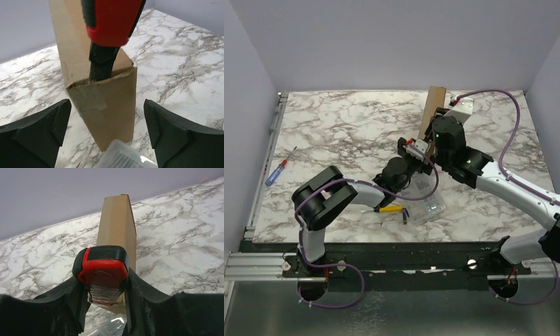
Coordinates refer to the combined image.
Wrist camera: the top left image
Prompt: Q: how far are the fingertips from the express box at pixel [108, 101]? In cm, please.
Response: I estimate 1.5 centimetres.

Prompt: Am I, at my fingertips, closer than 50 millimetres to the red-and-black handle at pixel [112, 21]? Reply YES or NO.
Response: NO

